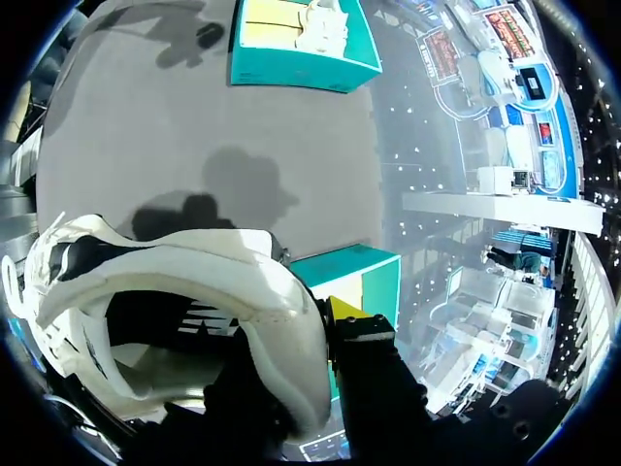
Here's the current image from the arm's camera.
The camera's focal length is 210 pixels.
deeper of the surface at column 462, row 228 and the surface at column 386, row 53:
surface at column 462, row 228
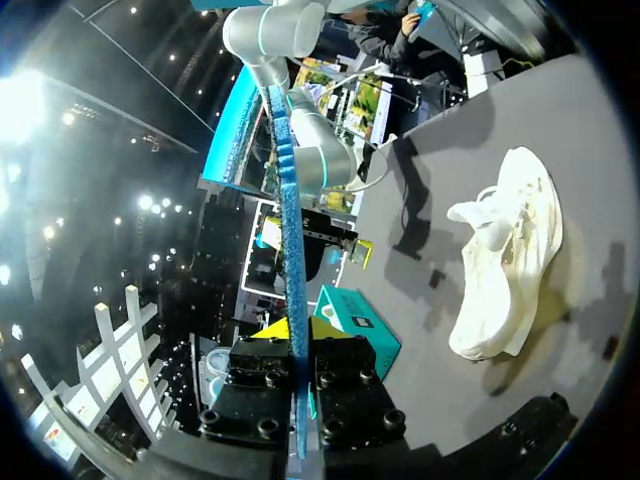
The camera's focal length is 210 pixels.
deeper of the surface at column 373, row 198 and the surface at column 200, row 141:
surface at column 200, row 141
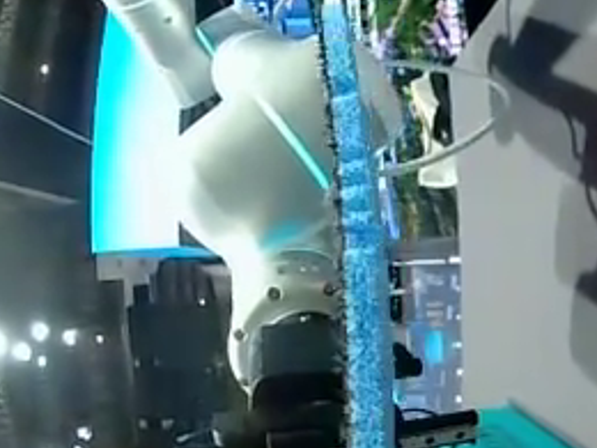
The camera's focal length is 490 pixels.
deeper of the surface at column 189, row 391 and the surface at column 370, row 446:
surface at column 189, row 391
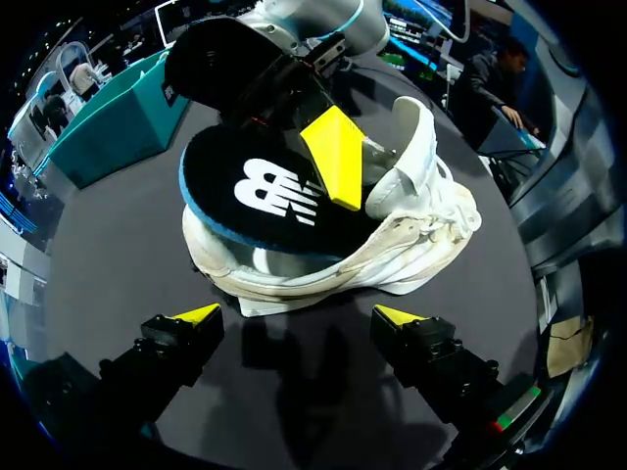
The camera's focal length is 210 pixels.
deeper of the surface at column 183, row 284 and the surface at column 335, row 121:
surface at column 183, row 284
